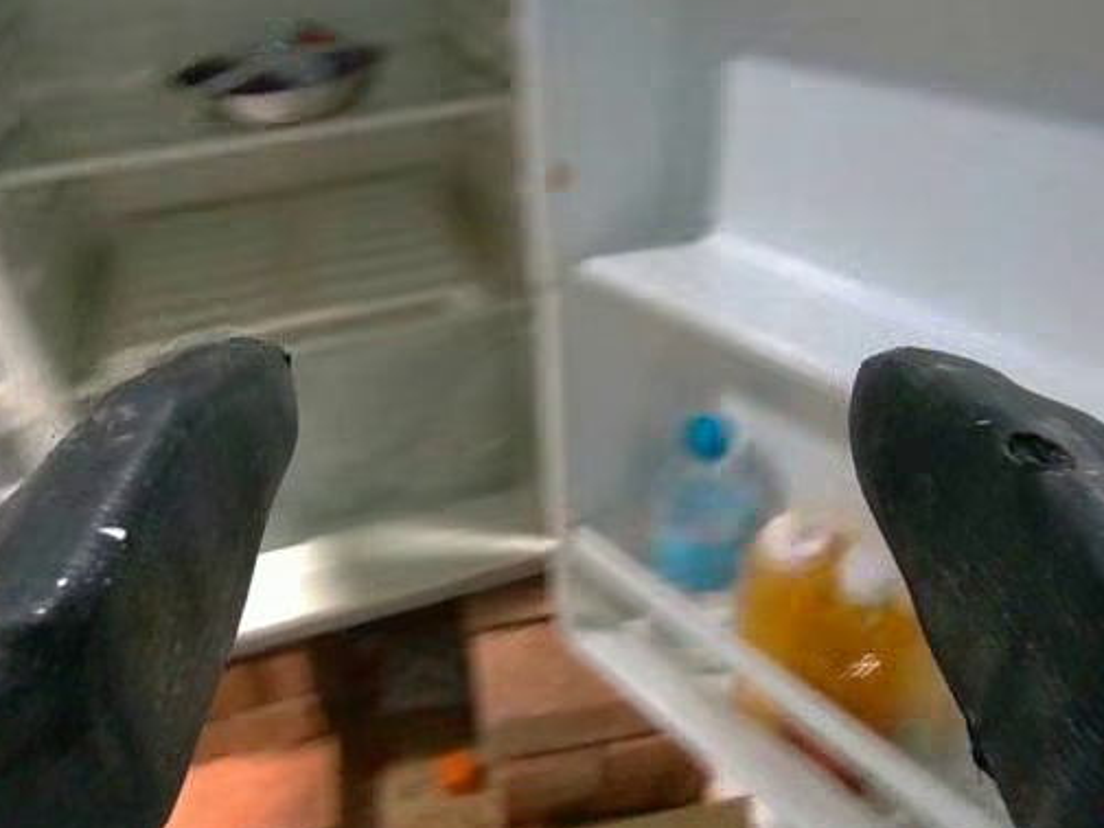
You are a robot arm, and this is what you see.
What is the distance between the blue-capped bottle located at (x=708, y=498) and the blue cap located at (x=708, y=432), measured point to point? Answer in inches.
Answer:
1.8in
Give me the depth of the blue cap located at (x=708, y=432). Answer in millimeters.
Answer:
544mm
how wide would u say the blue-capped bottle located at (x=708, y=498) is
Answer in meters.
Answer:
0.074m
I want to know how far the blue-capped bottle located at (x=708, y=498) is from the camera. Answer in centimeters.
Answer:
55.9cm
